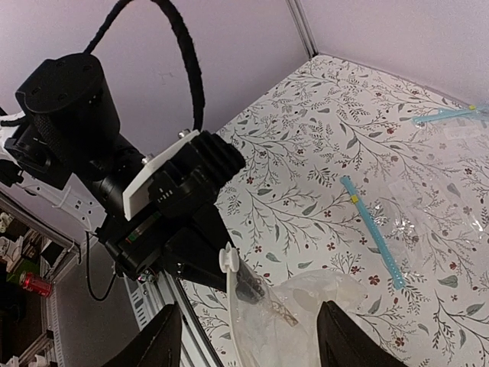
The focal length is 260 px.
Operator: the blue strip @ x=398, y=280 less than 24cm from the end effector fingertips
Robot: no
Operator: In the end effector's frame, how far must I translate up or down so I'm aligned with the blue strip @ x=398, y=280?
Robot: down by 18.5cm
